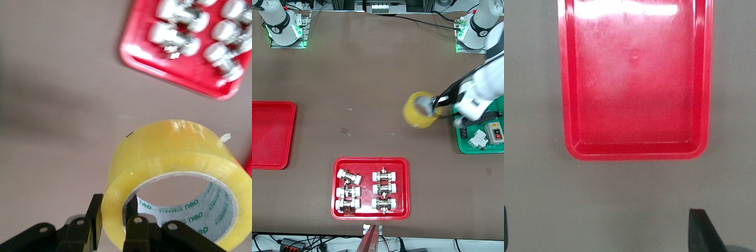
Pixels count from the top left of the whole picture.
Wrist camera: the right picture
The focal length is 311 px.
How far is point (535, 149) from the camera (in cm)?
60.7
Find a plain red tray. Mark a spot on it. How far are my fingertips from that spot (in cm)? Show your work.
Where the fingertips would meet: pixel (600, 215), depth ≈ 16.4 cm
Plain red tray: pixel (635, 69), depth ≈ 57.2 cm
Ahead = object depth - fingertip depth = 57.2 - 16.4 = 40.8 cm
Right of the fingertips ≈ 3.7 cm
Down from the fingertips ≈ -12.2 cm
Straight-line distance = √(ahead² + right² + down²) = √(40.8² + 3.7² + (-12.2)²) = 42.7 cm
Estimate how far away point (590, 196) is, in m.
0.626
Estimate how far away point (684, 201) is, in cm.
62.5
